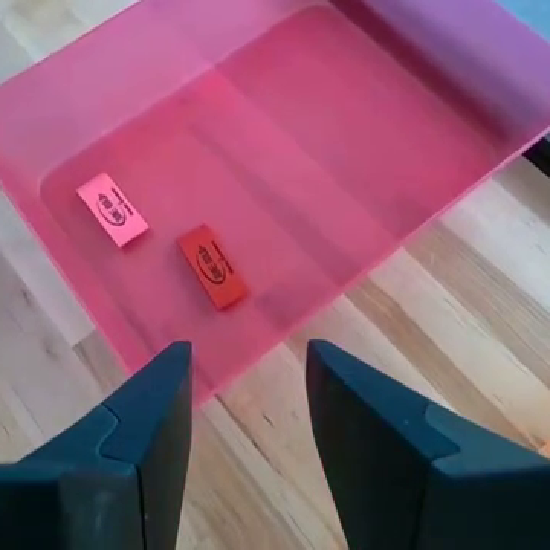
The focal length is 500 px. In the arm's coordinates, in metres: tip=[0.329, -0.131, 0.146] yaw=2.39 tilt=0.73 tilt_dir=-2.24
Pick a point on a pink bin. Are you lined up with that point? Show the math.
Pink bin: at (321, 170)
Going straight down, the gripper lands at: (252, 423)
Offset right in the image: about 0.047 m
Offset up in the image: about 0.146 m
Image right, in the arm's axes = (cos(yaw), sin(yaw)) = (cos(2.39), sin(2.39)) = (-0.731, 0.683)
Image up, in the arm's axes = (-sin(yaw), cos(yaw)) = (-0.683, -0.731)
Move = offset right * image right + offset up * image up = 0.047 * (-0.731, 0.683) + 0.146 * (-0.683, -0.731) = (-0.134, -0.075) m
Target = tip + move = (0.329, -0.131) + (-0.134, -0.075) = (0.195, -0.206) m
Length of the move = sqrt((-0.134)^2 + (-0.075)^2) = 0.154 m
Lined up (within 0.02 m)? 0.154 >= 0.02, so no
